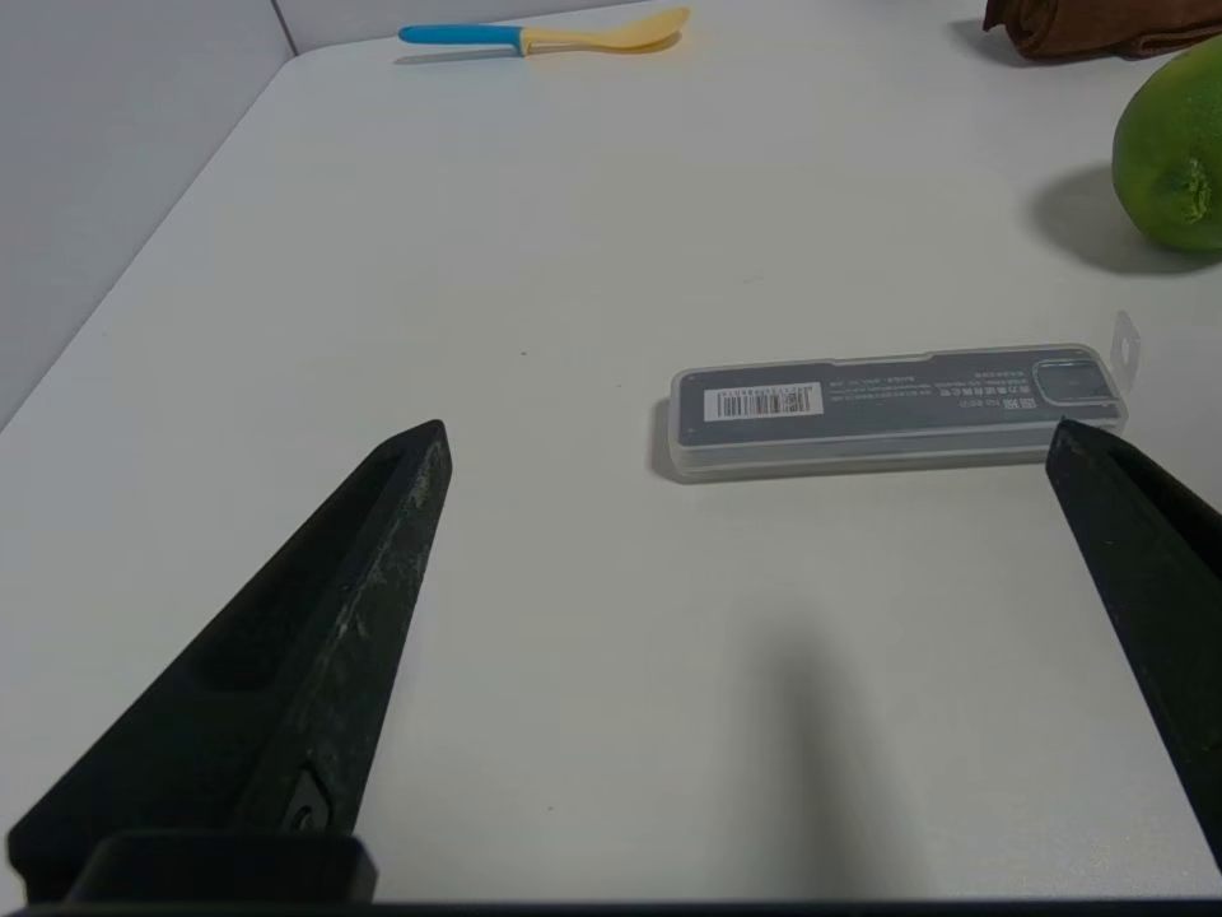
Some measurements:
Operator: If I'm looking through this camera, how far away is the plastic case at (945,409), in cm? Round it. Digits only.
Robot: 23
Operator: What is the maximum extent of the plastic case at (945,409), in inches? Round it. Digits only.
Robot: 5
